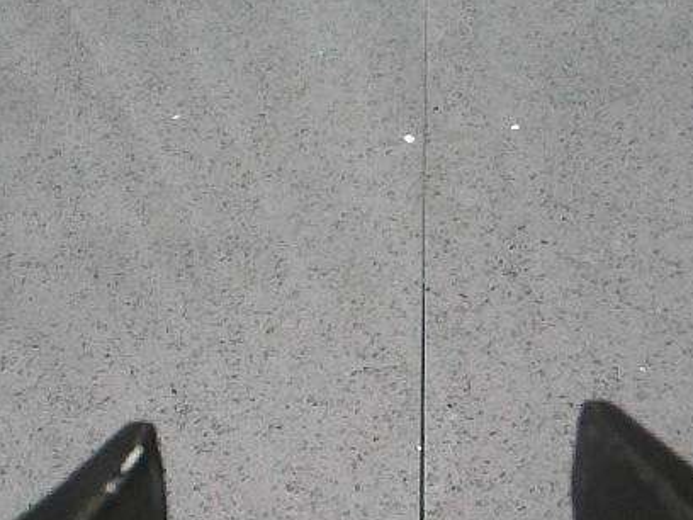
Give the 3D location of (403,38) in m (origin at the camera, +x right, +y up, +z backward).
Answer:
(0.036, 0.139, -0.522)

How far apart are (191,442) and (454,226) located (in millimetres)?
167

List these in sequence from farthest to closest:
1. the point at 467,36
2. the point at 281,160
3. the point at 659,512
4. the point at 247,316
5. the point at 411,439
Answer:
the point at 467,36, the point at 281,160, the point at 247,316, the point at 411,439, the point at 659,512

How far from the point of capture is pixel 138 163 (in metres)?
0.50

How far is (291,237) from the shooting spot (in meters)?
0.44

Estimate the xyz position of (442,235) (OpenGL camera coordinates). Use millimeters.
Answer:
(49, 13, -426)

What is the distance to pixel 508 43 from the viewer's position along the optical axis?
19.72 inches

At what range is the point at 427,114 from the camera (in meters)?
0.48

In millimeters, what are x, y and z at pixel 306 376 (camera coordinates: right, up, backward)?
(-19, -54, -392)

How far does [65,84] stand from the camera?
0.56 m

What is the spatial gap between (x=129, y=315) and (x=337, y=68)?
0.20 metres

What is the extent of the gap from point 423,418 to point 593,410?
0.26 metres

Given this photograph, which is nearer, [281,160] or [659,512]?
[659,512]

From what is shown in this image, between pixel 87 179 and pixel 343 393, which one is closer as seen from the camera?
pixel 343 393

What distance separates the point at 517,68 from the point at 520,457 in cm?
23.9

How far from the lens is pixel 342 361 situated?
393 millimetres

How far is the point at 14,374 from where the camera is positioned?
42.5cm

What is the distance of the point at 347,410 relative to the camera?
0.38m

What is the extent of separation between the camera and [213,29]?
564 mm

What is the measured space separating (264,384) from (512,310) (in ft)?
0.40

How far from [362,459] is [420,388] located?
4.1 cm

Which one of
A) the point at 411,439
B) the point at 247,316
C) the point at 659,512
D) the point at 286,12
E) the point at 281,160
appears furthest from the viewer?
the point at 286,12

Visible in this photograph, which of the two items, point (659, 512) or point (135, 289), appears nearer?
point (659, 512)
